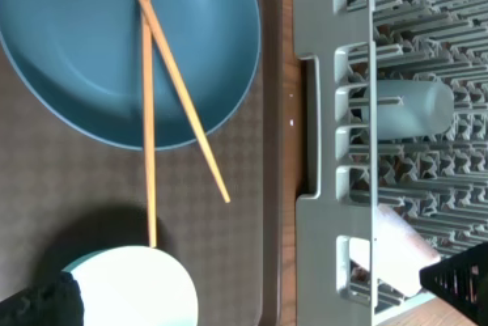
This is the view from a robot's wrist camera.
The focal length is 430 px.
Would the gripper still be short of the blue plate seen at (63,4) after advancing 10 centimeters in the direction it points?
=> Yes.
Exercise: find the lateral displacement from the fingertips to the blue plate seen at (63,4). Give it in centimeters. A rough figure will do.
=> left by 16
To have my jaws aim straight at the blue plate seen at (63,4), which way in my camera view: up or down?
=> up
